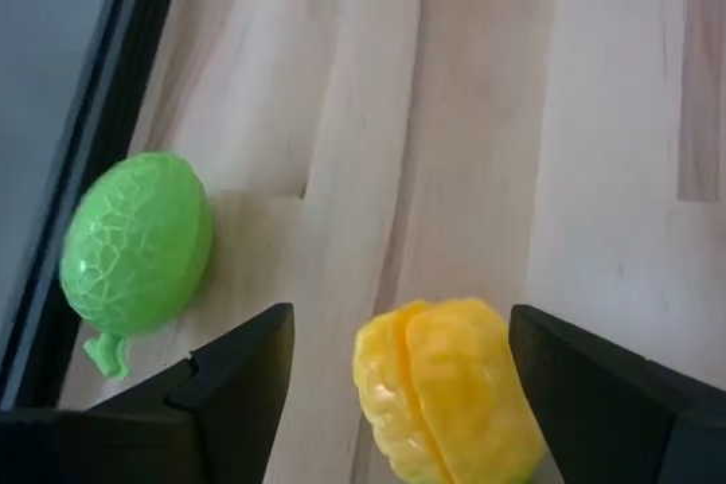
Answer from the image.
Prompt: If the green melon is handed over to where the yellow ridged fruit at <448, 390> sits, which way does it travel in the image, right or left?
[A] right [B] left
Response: A

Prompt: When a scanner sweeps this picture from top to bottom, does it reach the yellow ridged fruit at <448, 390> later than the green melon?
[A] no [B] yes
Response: B

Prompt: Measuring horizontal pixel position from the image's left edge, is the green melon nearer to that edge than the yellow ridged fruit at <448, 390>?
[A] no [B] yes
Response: B

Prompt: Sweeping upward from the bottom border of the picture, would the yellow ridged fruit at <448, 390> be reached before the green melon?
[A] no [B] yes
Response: B

